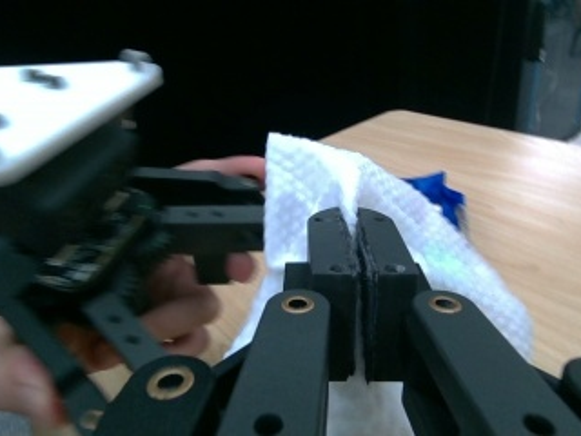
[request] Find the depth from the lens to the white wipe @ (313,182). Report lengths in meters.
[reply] 0.12
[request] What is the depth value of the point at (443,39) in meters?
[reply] 1.30
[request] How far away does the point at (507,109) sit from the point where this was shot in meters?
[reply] 1.33
